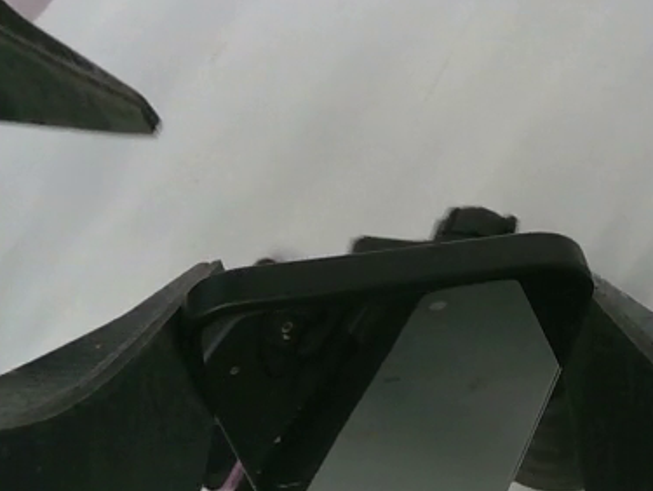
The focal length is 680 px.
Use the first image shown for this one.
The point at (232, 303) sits 11.1 cm from the camera.
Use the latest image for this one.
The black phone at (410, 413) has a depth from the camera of 14.0 cm.
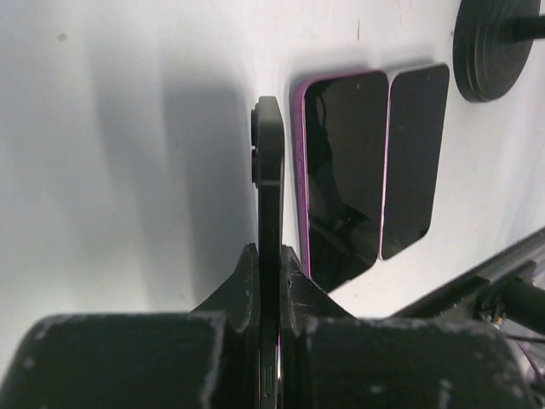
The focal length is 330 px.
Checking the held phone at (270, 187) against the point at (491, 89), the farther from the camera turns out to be the point at (491, 89).
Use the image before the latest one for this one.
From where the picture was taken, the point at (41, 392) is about 8.4 cm away.
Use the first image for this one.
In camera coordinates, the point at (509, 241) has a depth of 11.2 cm.
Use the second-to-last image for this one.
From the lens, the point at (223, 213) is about 53.2 cm away.
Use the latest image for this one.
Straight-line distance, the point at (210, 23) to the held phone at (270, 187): 9.1 cm.
